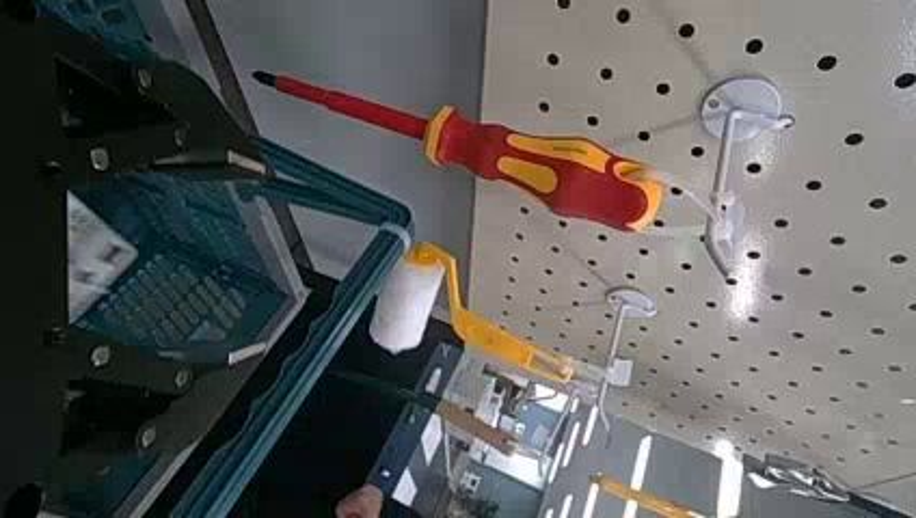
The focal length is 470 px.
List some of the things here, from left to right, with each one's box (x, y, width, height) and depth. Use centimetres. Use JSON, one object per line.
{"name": "red and yellow screwdriver", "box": [253, 71, 410, 160], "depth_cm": 18.3}
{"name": "wooden-handled tool", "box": [333, 371, 183, 84], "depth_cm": 47.1}
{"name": "yellow paint roller", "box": [369, 244, 206, 140], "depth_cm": 34.9}
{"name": "yellow-handled tool", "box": [406, 244, 169, 140], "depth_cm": 34.1}
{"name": "white metal pegboard hook", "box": [598, 287, 61, 145], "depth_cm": 35.9}
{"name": "white metal pegboard hook", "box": [700, 78, 95, 200], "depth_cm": 21.9}

